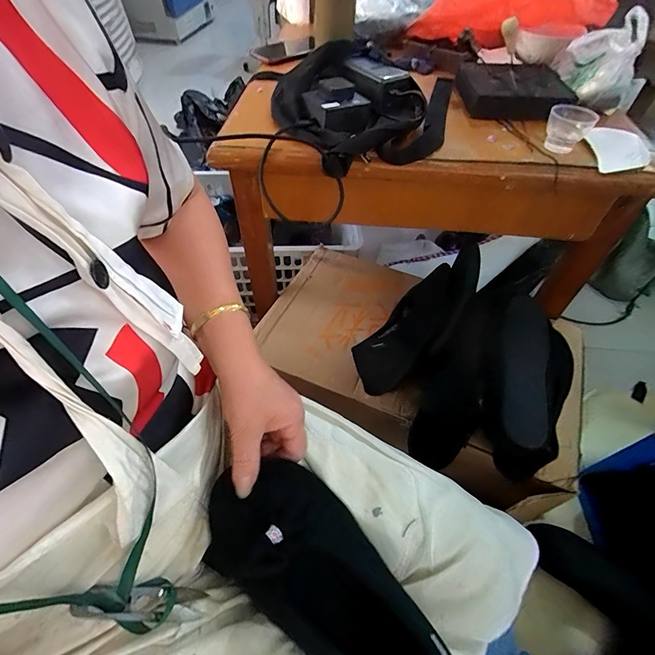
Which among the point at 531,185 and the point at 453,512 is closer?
the point at 453,512

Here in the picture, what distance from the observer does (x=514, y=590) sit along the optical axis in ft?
1.217

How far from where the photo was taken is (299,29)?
0.878 meters

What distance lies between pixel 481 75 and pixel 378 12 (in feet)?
0.956

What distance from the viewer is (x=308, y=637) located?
274mm

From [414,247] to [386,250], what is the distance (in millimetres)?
106

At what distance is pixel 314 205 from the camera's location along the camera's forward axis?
1.835ft

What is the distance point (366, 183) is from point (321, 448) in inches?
13.77

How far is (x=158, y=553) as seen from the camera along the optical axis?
0.955 feet

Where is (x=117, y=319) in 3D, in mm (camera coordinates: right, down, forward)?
(-118, -4, 202)

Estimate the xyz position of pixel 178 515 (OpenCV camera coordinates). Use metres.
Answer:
(-0.125, 0.157, 0.303)

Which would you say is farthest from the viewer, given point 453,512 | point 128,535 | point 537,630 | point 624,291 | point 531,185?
point 624,291

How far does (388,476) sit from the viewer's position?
37.6 cm

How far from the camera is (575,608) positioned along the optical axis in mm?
624

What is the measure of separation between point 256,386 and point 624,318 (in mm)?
1159

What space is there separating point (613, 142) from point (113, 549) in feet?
2.457

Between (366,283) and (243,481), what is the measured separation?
487mm

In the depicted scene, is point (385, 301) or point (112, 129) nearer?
point (112, 129)

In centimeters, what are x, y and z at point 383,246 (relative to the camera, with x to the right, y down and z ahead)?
(18.7, -27.4, 122.9)

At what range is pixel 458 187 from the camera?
0.487 m

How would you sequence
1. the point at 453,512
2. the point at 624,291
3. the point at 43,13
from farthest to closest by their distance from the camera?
the point at 624,291
the point at 453,512
the point at 43,13

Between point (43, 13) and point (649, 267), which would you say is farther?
point (649, 267)

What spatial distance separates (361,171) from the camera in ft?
1.585
